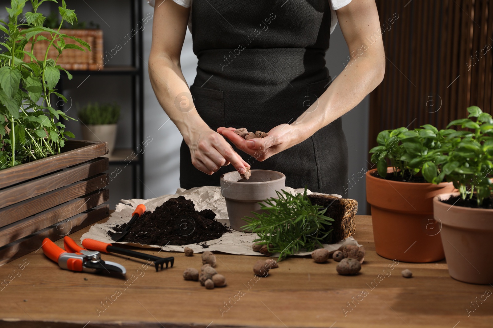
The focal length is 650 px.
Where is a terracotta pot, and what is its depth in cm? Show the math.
Position in the image: (405, 218)
Edge pixels: (375, 169), (425, 261)
Apparent size = √((425 − 375)² + (261 − 169)²) = 105 px
Physical size ≈ 21.3 cm
Distance = focal length × physical size / apparent size = 650 × 21.3 / 105 = 131.9 cm
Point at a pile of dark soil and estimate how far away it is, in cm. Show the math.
Position in the image: (174, 225)
Edge pixels: (108, 231), (224, 225)
Apparent size = √((224 − 108)² + (231 − 225)²) = 116 px
Physical size ≈ 26.7 cm
Distance = focal length × physical size / apparent size = 650 × 26.7 / 116 = 149.6 cm
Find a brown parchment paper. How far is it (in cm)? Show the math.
Position in the image: (201, 203)
Edge pixels: (82, 235), (360, 245)
Apparent size = √((360 − 82)² + (245 − 235)²) = 278 px
Physical size ≈ 69.4 cm
Distance = focal length × physical size / apparent size = 650 × 69.4 / 278 = 162.3 cm
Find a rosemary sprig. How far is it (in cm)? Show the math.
Position in the image: (289, 224)
Edge pixels: (242, 227), (331, 224)
Apparent size = √((331 − 242)² + (227 − 224)²) = 89 px
Physical size ≈ 18.9 cm
Distance = focal length × physical size / apparent size = 650 × 18.9 / 89 = 138.0 cm
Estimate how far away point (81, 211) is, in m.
1.573
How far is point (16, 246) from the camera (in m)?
1.358
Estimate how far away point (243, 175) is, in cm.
159.0
